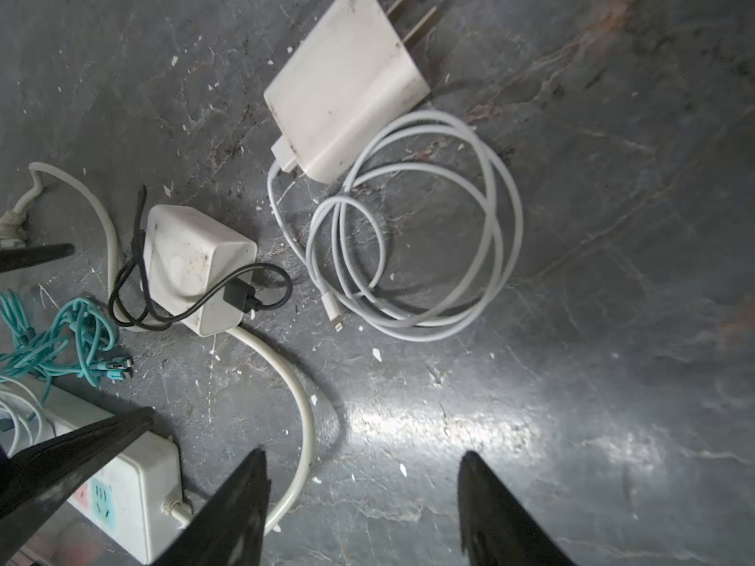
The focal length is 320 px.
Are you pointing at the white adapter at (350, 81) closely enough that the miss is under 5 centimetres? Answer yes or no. No
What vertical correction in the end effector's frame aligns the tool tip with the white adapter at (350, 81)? It's 9.7 centimetres up.
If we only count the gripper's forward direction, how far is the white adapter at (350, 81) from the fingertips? Close to 8.1 centimetres.
